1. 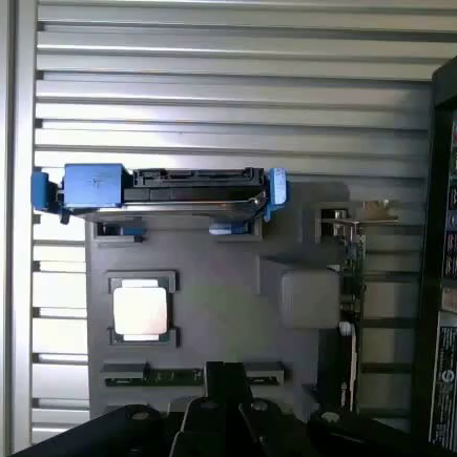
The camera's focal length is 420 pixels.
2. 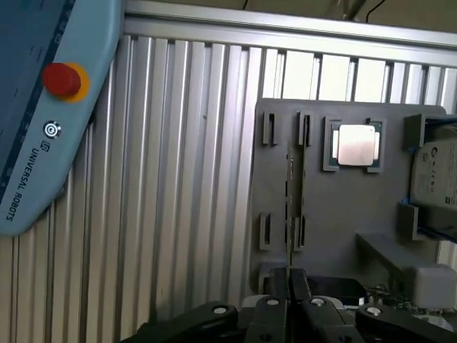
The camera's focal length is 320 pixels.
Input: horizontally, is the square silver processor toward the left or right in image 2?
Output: right
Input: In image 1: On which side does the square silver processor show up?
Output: left
